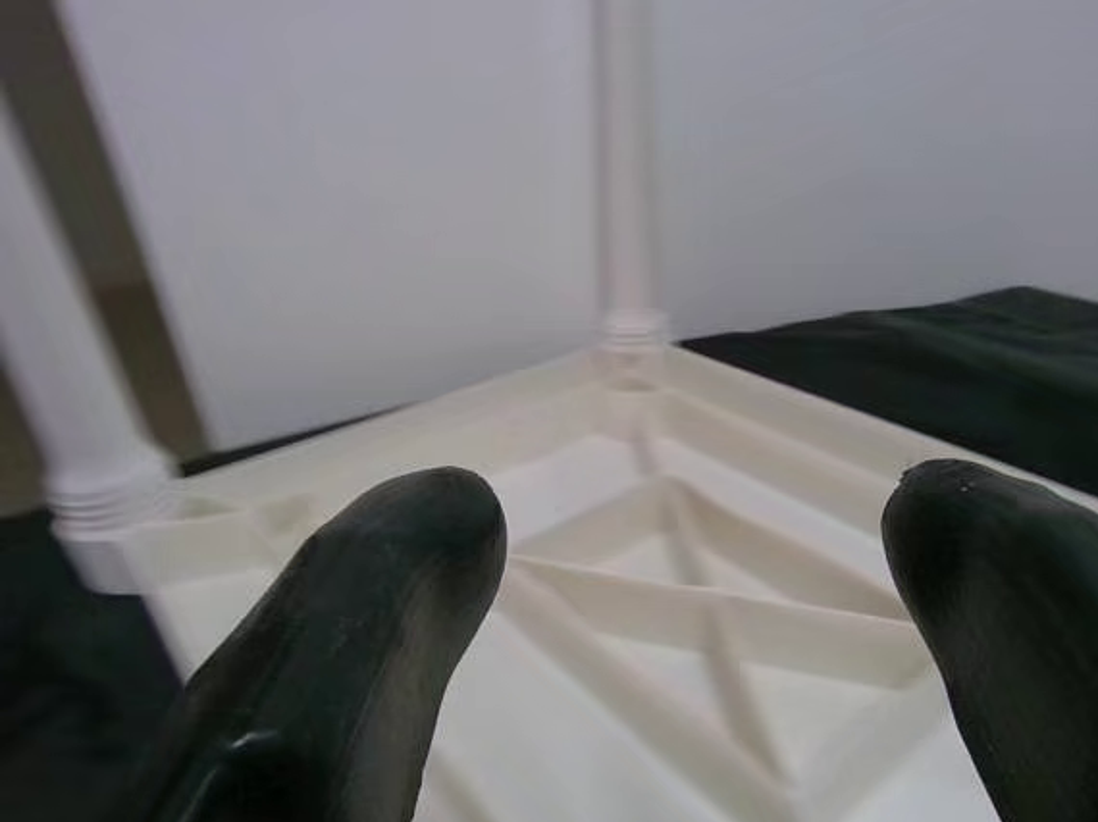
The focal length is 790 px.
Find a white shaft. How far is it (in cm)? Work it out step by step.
Position in the image: (623, 129)
Edge pixels: (598, 175), (654, 173)
Size in pixels = sqrt((654 - 598)**2 + (175 - 173)**2) = 56 px
Actual size ~ 3.4 cm
Distance = focal length * actual size / size in pixels = 790 * 3.4 / 56 = 48.0 cm
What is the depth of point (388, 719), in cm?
6.5
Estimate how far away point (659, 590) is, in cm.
31.3
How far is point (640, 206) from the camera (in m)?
0.473
